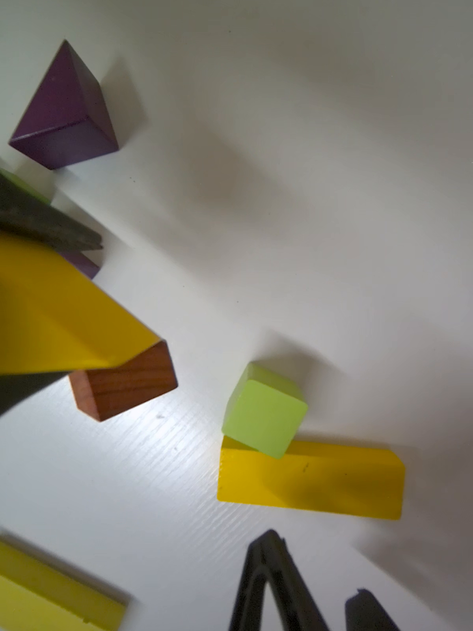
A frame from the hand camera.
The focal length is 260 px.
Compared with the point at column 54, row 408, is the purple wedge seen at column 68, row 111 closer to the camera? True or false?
True

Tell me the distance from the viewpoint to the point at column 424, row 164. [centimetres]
13.6 centimetres

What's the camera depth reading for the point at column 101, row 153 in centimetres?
14.7 centimetres

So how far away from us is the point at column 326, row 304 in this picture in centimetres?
14.5 centimetres

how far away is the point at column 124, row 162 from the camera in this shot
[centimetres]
14.7 centimetres

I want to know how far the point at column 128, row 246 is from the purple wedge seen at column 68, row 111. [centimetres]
6.8 centimetres

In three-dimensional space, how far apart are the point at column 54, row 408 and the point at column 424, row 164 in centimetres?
24.2 centimetres

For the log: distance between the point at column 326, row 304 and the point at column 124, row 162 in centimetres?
13.6 centimetres

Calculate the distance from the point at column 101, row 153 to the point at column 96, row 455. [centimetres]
17.8 centimetres

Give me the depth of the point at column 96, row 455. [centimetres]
16.4 centimetres

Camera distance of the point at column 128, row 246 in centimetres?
15.2 centimetres

